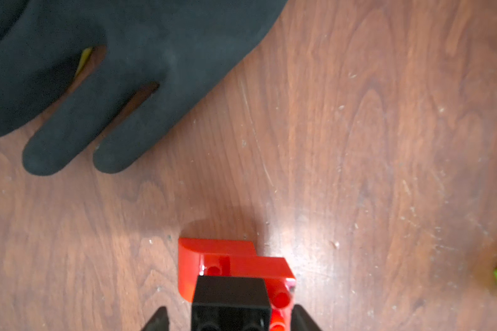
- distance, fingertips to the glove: 11.6 centimeters
